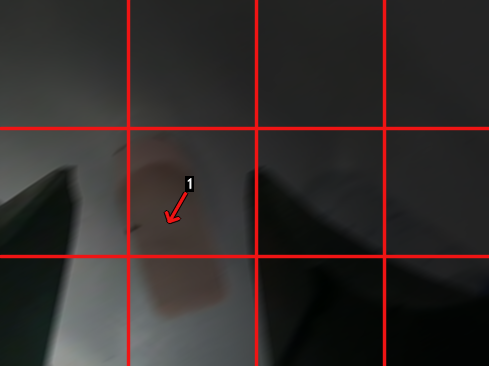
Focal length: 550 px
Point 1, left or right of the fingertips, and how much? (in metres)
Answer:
Estimate: 0.003 meters right.
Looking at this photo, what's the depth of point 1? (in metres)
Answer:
Roughly 0.154 meters from the viewpoint.
